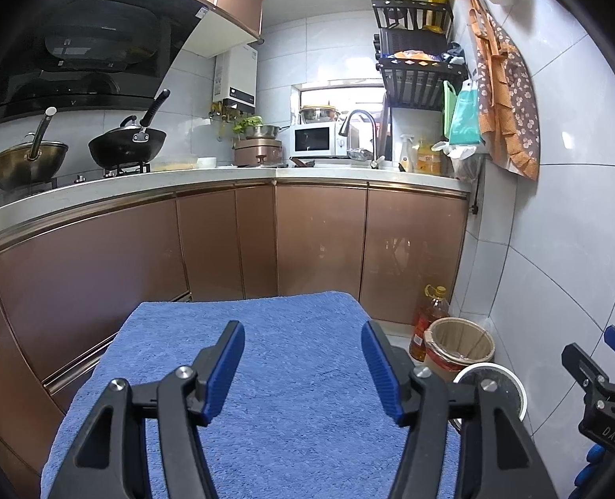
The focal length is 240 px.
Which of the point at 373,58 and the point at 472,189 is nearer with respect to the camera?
the point at 472,189

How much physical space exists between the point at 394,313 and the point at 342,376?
0.845 m

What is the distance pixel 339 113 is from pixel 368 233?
3.479ft

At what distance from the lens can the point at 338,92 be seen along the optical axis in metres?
1.534

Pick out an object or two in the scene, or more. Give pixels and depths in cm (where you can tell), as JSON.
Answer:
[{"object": "bin", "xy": [500, 374]}, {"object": "blue towel-covered table", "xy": [290, 429], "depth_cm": 25.7}]

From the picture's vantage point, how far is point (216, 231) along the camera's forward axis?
32.05 inches

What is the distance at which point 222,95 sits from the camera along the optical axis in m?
1.253

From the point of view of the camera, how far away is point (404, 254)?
1015mm

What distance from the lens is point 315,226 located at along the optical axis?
3.729ft

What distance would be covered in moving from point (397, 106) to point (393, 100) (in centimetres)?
9.2

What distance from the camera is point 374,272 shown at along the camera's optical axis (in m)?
1.090

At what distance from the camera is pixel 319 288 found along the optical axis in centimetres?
122.4

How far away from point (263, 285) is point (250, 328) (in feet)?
2.315

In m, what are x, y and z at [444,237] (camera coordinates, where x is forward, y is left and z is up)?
(0.926, -0.590, 0.055)

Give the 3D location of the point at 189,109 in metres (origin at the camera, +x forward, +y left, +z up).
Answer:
(1.155, 0.701, 0.855)

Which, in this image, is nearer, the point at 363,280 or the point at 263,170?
the point at 263,170

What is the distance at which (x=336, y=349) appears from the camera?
1.383 feet

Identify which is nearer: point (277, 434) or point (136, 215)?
point (277, 434)
